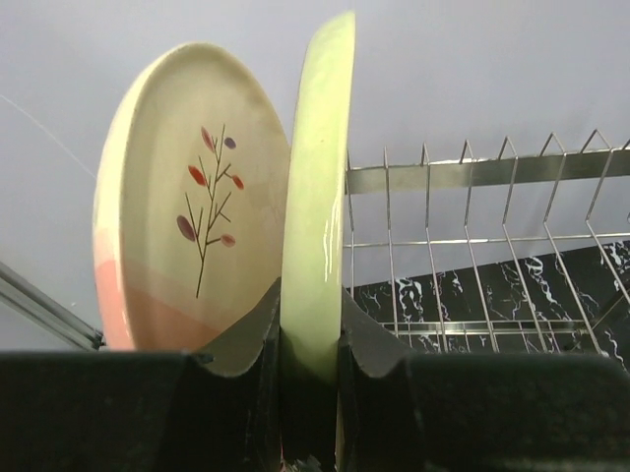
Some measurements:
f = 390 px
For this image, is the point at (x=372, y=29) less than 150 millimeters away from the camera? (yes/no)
no
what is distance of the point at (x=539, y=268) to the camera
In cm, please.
approximately 63.5 centimeters
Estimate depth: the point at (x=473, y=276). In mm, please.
approximately 646 millimeters
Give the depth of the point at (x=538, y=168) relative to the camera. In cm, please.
approximately 29.0 centimeters
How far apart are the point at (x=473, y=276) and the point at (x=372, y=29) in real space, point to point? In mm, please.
approximately 448 millimeters
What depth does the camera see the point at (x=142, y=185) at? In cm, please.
approximately 12.3 centimeters
